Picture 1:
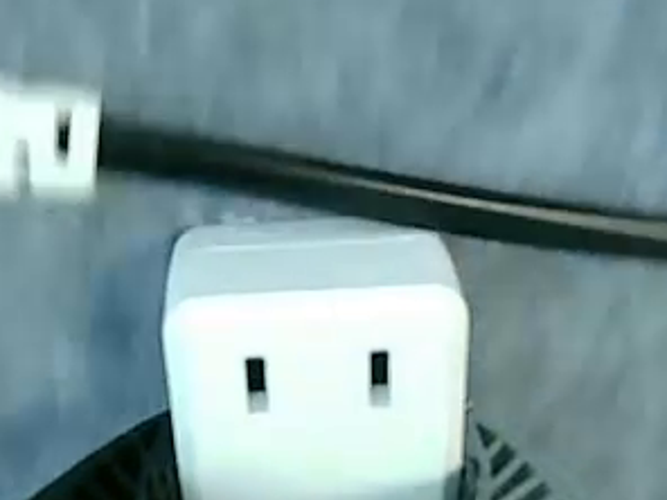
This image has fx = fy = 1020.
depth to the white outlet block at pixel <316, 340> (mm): 110
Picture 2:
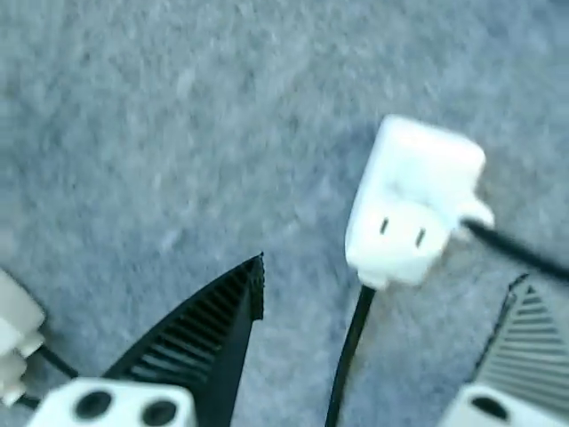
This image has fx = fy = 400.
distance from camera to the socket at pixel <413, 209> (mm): 125
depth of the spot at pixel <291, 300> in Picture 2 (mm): 166
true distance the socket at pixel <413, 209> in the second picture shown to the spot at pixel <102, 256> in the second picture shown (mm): 129
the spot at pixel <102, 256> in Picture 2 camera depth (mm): 173
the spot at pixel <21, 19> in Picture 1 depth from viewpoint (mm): 116
